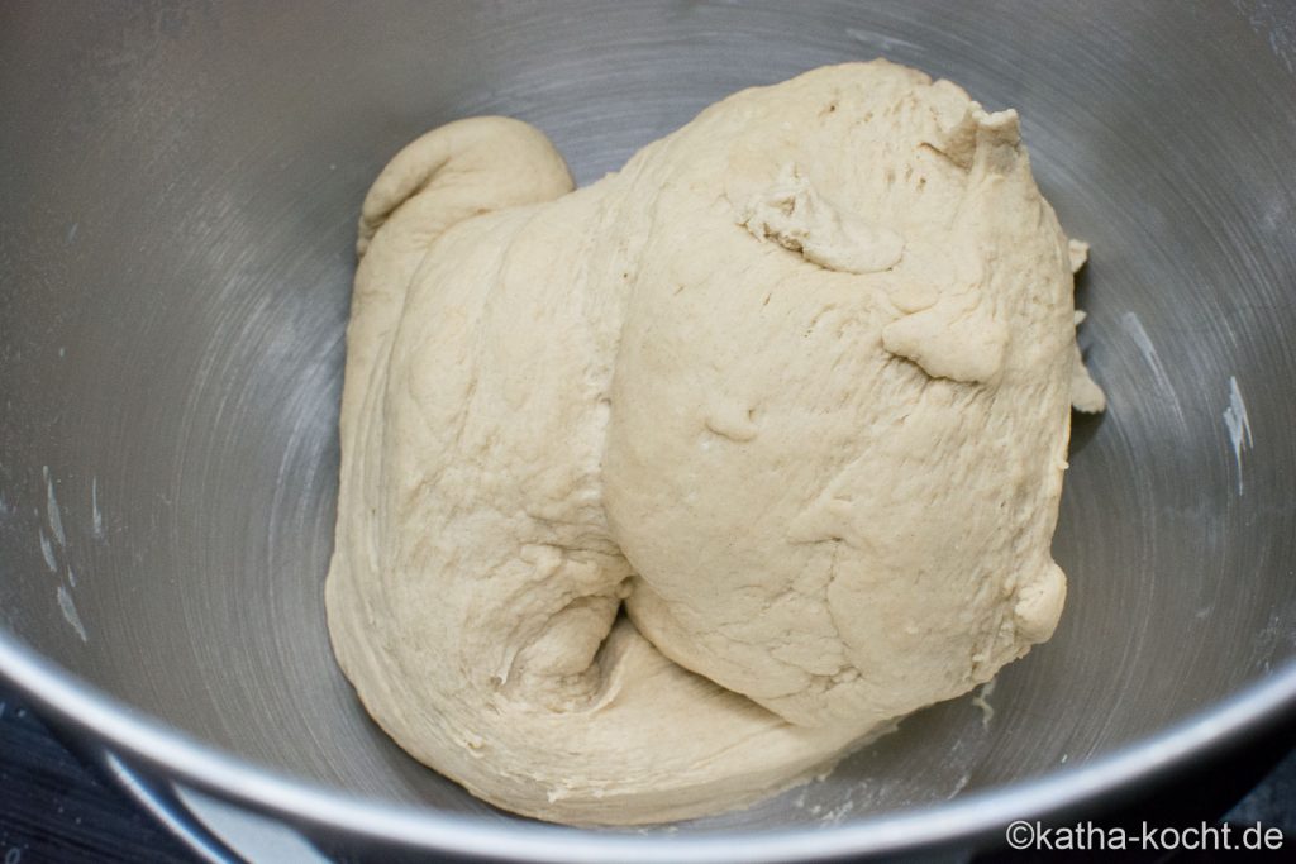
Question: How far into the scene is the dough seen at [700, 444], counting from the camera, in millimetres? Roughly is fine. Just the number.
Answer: 335

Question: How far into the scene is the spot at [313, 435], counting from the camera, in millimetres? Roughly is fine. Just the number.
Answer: 420

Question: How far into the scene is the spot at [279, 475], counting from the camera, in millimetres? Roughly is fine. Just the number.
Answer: 413

